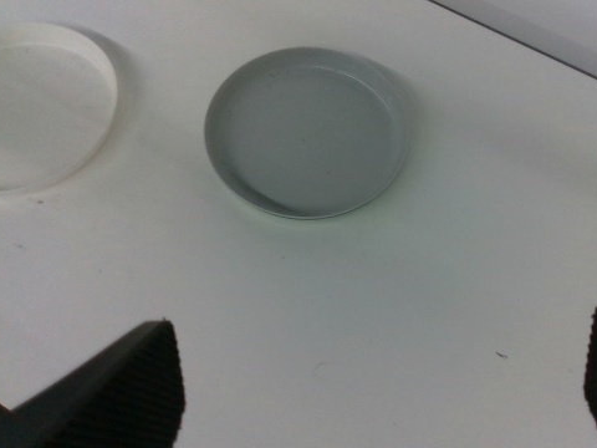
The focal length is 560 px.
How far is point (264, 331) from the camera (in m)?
0.452
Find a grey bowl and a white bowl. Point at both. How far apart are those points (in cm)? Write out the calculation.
Grey bowl: pixel (309, 130), depth ≈ 52.4 cm
White bowl: pixel (29, 105), depth ≈ 51.6 cm
Offset in the image plane ≈ 25.5 cm
Depth offset = 52.4 - 51.6 = 0.8 cm
Straight-line distance = sqrt(offset in the image plane^2 + depth offset^2) = sqrt(25.5^2 + 0.8^2) = 25.5 cm
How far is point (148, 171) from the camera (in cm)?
50.0
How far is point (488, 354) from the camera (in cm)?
45.7
